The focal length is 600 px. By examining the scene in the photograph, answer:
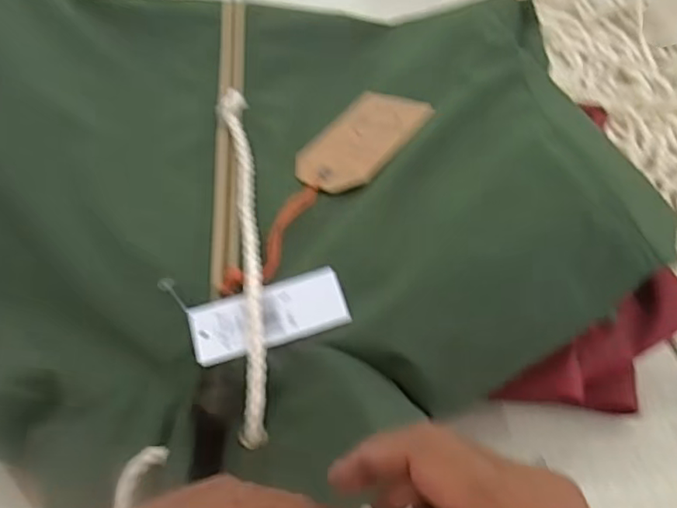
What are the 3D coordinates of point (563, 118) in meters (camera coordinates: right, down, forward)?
(0.147, -0.089, 0.386)

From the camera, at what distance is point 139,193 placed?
381 millimetres

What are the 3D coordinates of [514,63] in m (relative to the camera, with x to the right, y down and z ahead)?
(0.127, -0.137, 0.425)

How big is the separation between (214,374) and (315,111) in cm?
20.8

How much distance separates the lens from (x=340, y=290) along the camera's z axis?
13.08 inches

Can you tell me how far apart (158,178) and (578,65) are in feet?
1.862

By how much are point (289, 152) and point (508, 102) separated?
151 mm

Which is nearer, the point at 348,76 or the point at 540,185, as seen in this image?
the point at 540,185

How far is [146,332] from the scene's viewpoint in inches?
13.32

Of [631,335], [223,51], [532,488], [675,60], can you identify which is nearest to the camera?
[532,488]

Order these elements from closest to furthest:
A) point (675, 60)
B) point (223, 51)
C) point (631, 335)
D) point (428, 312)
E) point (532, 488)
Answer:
point (532, 488)
point (428, 312)
point (631, 335)
point (223, 51)
point (675, 60)

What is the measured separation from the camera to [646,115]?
633 mm

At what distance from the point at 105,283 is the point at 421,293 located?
0.182m

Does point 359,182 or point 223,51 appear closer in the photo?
point 359,182

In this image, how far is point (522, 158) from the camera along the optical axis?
14.02 inches

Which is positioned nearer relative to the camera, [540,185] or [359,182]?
[540,185]

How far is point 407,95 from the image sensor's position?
1.430ft

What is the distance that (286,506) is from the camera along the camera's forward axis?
219mm

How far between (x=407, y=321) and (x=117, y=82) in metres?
0.280

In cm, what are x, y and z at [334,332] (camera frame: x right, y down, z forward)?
(-0.2, 4.3, 32.6)

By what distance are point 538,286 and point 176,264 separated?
0.689 feet

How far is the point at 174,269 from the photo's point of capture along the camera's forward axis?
14.00 inches

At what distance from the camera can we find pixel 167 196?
38.3cm
